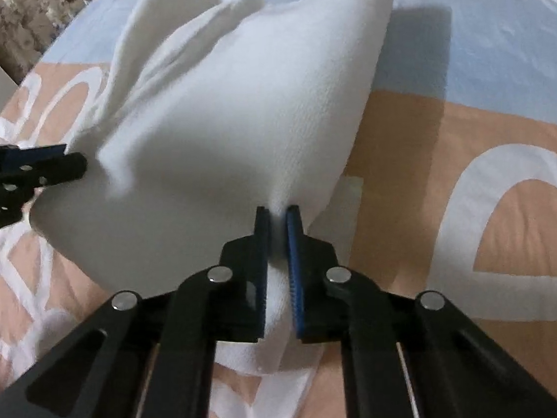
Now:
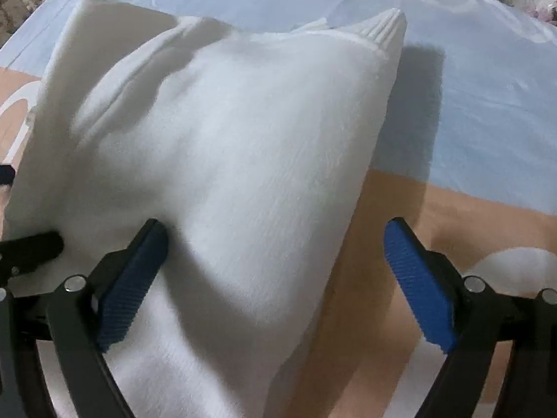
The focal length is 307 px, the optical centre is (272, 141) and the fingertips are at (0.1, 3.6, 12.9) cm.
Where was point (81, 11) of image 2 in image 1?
out of view
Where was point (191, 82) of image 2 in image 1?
[238, 38]
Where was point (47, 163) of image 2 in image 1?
[122, 110]
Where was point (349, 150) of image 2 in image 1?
[357, 53]
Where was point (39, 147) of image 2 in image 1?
[116, 100]
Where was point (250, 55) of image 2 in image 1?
[282, 15]
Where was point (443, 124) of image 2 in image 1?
[442, 59]
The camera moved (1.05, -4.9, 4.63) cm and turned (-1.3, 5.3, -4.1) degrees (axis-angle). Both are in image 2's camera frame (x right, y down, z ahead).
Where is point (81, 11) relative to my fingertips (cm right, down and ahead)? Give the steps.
Match in image 1: out of view, so can't triangulate
Depth ≈ 15.1 cm
Right of the camera ≈ -11.9 cm
Down from the camera ≈ -8.1 cm
Offset = (right, down, depth) − fingertips = (-11.9, -8.1, 15.1) − (0.1, 3.6, 12.9) = (-12.0, -11.7, 2.2) cm
Would the fingertips close on that exact spot? no
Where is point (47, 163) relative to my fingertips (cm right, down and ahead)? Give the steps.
Match in image 1: (122, 110)
Lens distortion: too large to triangulate
Depth ≈ 13.1 cm
Right of the camera ≈ -12.0 cm
Down from the camera ≈ 1.2 cm
Offset = (right, down, depth) − fingertips = (-12.0, 1.2, 13.1) − (0.1, 3.6, 12.9) = (-12.1, -2.4, 0.2) cm
Would the fingertips close on that exact spot? no
